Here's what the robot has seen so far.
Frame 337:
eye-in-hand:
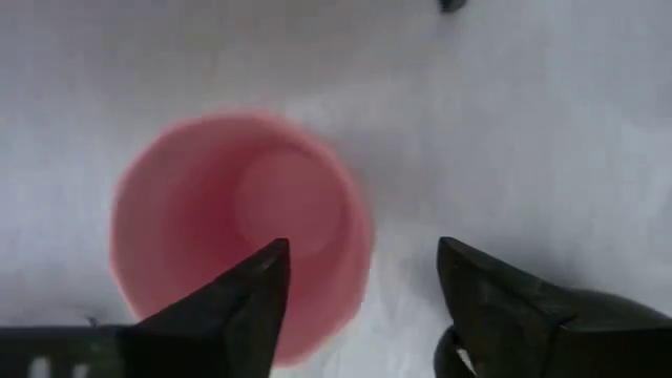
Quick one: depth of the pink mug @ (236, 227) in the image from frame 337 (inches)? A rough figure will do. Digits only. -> 8
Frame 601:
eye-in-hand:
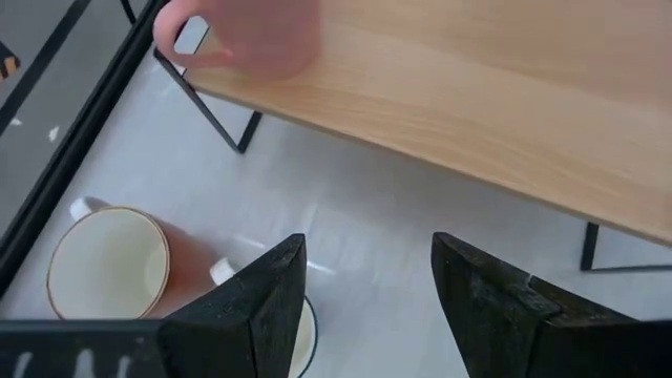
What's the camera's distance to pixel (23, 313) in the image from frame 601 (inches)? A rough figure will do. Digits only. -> 14
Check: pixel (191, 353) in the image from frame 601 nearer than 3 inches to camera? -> yep
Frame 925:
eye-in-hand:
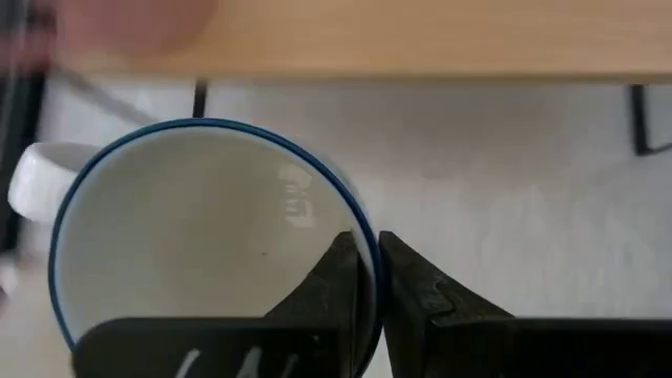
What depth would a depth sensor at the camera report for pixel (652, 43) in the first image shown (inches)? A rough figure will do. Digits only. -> 7
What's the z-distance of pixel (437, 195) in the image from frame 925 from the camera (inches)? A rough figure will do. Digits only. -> 12
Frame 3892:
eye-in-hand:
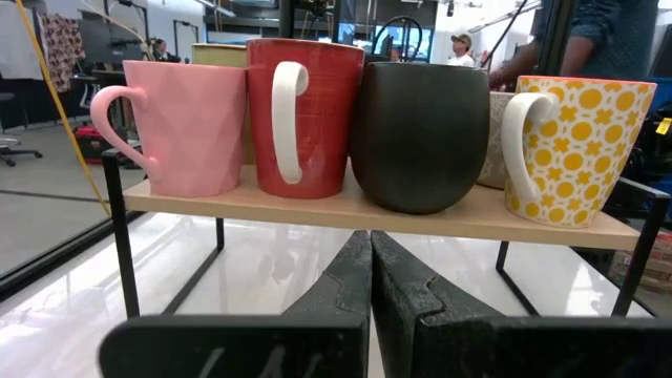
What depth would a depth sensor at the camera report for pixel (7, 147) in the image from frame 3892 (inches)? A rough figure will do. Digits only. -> 151
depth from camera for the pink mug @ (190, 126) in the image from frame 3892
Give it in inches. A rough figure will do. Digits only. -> 10
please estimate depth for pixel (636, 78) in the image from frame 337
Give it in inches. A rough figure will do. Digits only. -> 7
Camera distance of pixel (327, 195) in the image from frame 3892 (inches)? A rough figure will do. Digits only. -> 12
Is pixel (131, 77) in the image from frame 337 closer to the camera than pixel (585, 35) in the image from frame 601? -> yep
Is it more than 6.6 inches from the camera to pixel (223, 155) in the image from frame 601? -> yep
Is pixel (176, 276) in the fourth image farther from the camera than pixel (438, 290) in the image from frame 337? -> yep
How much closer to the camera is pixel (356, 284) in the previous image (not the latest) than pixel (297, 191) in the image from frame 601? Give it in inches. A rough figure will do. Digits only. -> 13
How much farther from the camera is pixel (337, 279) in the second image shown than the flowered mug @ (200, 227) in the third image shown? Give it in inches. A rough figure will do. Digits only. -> 9
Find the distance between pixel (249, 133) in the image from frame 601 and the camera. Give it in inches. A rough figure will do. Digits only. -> 16
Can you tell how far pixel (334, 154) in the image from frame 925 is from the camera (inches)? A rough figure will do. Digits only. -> 13
